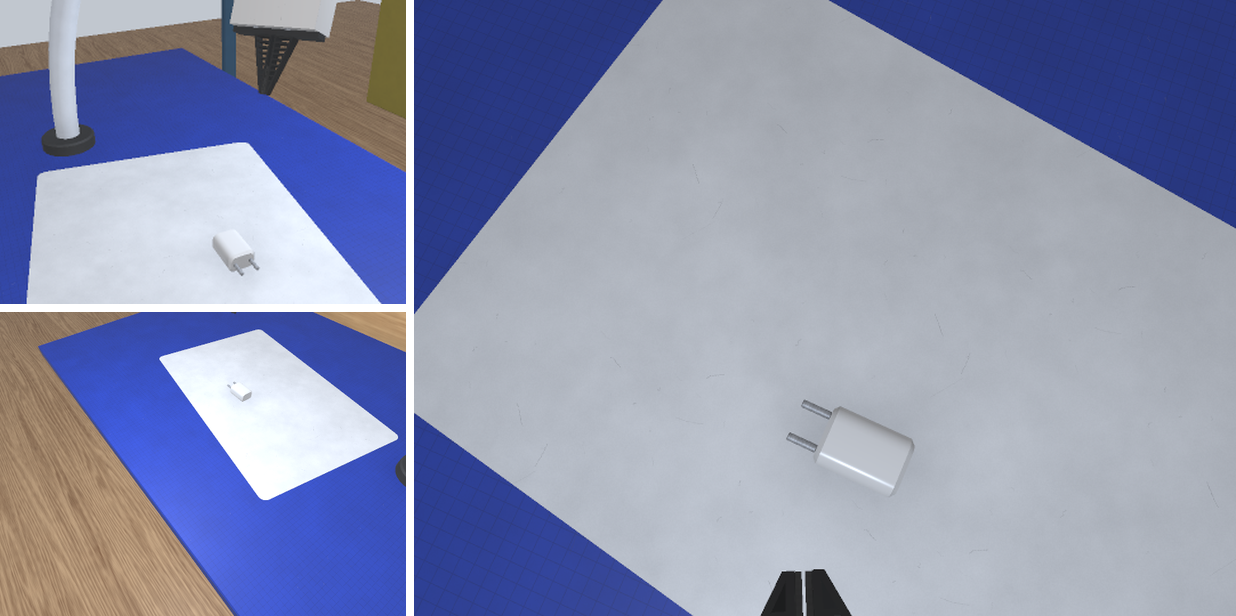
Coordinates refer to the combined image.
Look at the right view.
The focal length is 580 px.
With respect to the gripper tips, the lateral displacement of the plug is 3 centimetres to the right.
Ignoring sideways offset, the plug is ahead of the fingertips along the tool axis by 17 centimetres.
